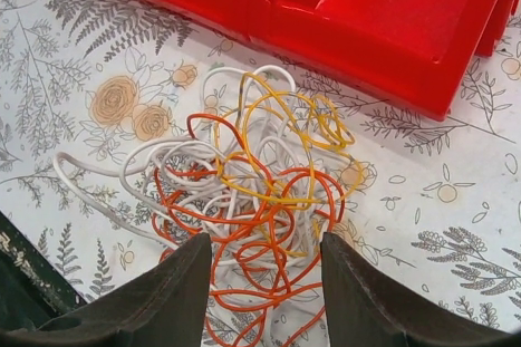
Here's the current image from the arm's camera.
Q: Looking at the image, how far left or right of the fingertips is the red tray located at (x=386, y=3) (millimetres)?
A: Right 71 millimetres
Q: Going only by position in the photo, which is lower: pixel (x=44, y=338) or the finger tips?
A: Pixel (x=44, y=338)
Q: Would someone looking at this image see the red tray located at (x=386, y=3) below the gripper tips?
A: No
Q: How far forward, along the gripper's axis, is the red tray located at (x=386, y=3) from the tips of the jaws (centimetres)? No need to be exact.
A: About 17 centimetres
